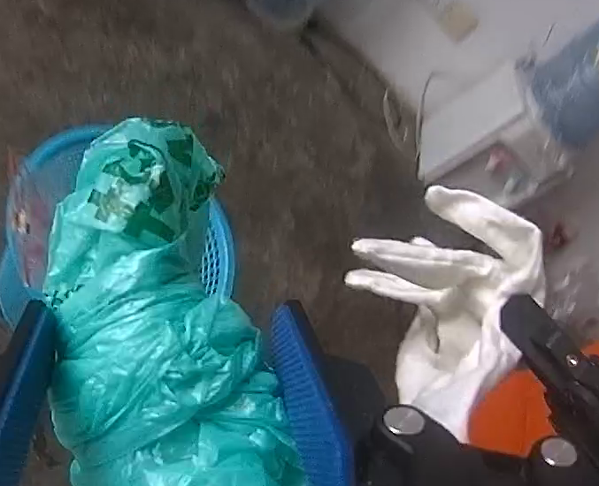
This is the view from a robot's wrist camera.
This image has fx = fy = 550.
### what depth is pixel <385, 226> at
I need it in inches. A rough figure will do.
51 in

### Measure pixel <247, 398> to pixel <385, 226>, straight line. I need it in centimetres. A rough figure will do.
122 cm

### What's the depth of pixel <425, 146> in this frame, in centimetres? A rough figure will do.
161 cm

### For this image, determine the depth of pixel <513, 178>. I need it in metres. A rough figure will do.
1.48 m

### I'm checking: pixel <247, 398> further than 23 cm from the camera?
no

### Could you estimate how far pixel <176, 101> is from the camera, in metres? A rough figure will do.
0.99 m

